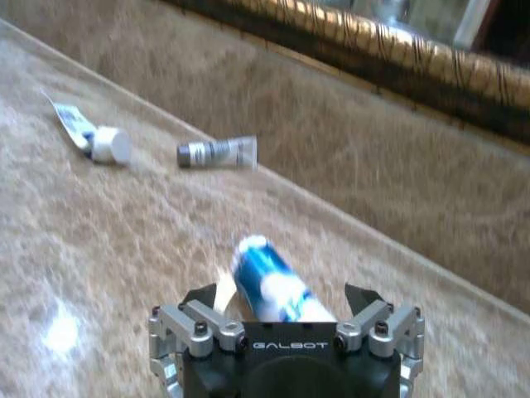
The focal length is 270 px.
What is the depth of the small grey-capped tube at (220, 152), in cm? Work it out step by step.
True span ≈ 11.5 cm
Opposite edges: (176, 152), (257, 152)
Apparent span = 257 - 176 = 81 px
Depth = focal length * true span / apparent span = 270 * 11.5 / 81 = 38.3 cm
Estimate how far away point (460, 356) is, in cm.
24.2
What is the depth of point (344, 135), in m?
0.344
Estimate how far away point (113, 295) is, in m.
0.199
